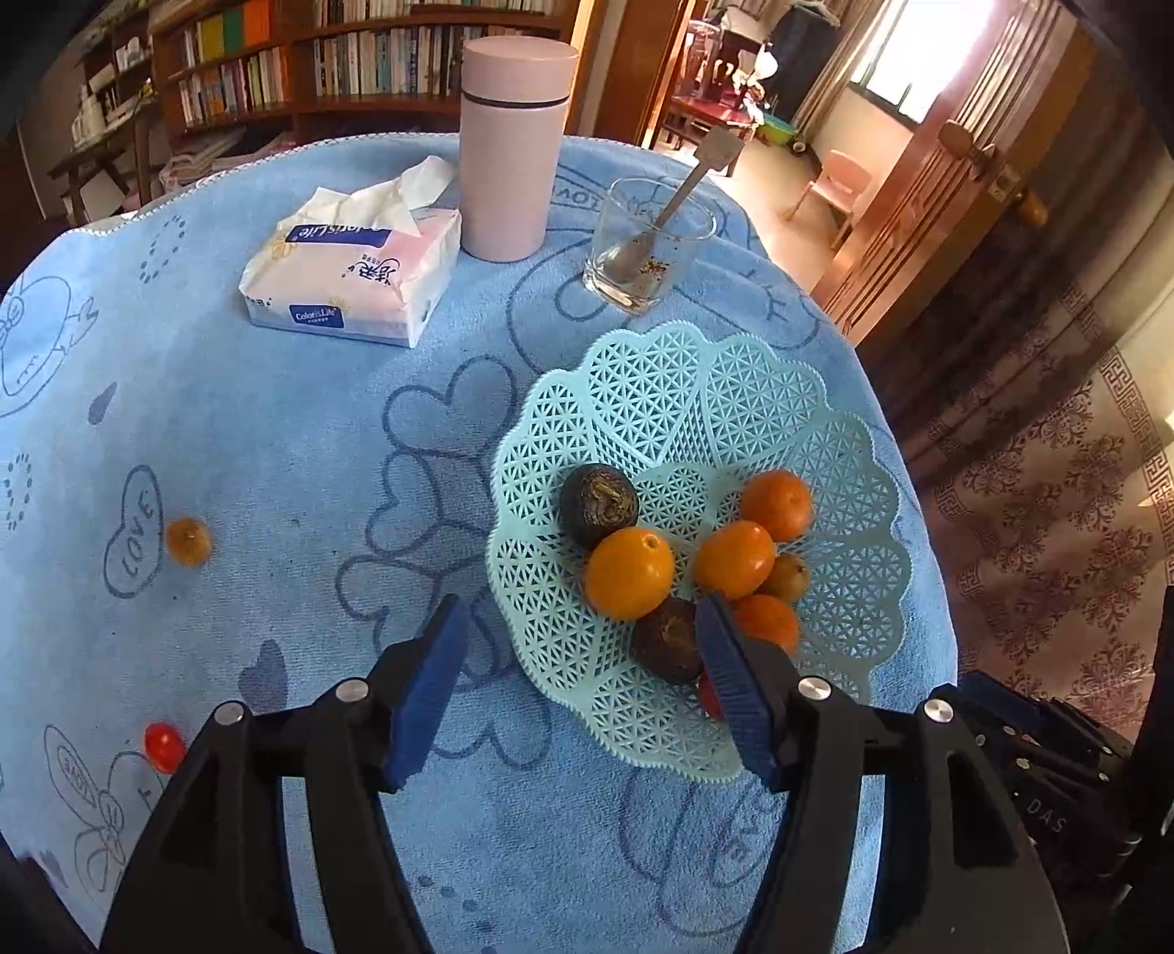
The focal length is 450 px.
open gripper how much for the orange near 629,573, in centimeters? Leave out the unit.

4.2

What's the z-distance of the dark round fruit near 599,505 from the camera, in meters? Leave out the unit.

0.199

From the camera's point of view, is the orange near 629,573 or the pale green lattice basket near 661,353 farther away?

pale green lattice basket

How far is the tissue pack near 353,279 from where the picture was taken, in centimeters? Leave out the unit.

20.5

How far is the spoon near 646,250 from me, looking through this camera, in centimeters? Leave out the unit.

24.3

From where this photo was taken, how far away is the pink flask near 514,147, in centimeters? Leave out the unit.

20.7

